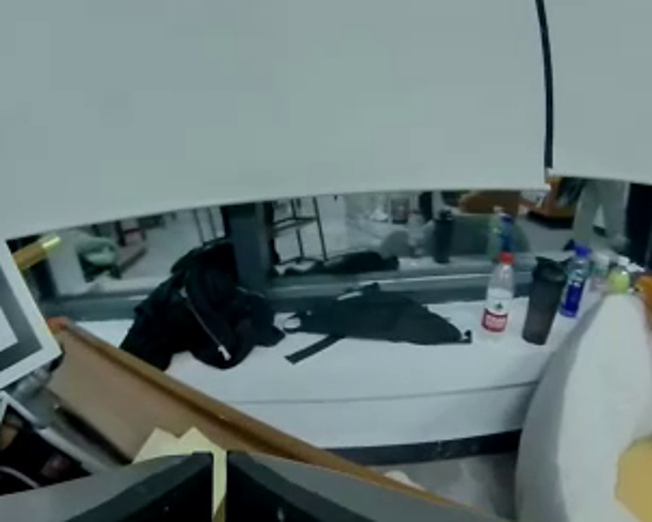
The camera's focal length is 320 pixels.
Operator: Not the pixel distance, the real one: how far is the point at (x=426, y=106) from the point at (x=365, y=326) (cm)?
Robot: Just about 56 centimeters.
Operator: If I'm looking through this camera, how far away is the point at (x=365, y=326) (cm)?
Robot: It's roughly 87 centimeters from the lens.
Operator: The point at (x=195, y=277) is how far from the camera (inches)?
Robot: I'd say 34 inches.
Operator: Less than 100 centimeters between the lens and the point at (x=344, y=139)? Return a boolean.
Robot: True
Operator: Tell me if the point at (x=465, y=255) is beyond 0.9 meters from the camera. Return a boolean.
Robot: True
